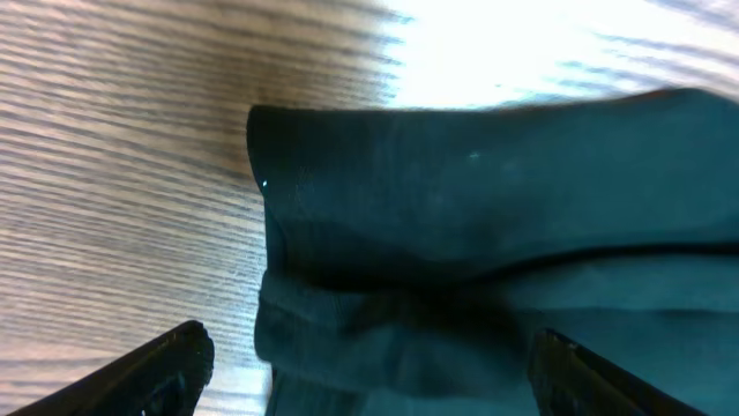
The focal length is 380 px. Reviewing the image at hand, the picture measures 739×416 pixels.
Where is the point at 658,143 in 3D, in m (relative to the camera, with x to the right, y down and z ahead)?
(0.097, -0.022, 0.125)

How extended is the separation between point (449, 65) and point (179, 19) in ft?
0.272

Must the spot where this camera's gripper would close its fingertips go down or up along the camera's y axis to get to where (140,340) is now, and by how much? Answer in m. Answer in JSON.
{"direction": "down", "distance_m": 0.019}

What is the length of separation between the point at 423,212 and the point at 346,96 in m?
0.046

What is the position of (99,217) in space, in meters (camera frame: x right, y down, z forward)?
(-0.095, 0.003, 0.131)

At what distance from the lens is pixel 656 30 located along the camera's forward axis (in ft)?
0.383

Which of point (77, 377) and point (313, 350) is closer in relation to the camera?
point (313, 350)

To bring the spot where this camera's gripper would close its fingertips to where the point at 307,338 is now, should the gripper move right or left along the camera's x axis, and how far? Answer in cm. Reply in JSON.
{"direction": "left", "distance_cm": 2.0}

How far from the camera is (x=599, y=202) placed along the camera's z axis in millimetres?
131

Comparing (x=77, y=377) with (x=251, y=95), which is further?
(x=77, y=377)

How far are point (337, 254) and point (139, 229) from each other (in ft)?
0.234

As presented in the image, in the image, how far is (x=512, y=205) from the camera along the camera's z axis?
0.131 metres

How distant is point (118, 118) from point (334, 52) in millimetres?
73

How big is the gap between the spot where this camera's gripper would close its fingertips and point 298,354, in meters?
0.043

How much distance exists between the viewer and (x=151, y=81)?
0.382 feet

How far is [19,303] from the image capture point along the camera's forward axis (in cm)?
14.1

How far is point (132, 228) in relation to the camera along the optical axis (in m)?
0.133

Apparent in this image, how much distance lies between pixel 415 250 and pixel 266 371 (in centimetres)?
8.2

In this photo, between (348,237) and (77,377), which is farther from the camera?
(77,377)

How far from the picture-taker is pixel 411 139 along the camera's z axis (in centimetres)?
12.3

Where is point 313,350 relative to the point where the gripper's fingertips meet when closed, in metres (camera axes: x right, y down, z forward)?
(-0.018, 0.014, 0.031)

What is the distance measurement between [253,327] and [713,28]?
188mm

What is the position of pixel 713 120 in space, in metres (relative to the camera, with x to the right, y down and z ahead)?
(0.113, -0.029, 0.123)

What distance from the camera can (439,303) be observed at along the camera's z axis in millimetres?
137

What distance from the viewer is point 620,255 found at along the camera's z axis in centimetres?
13.7
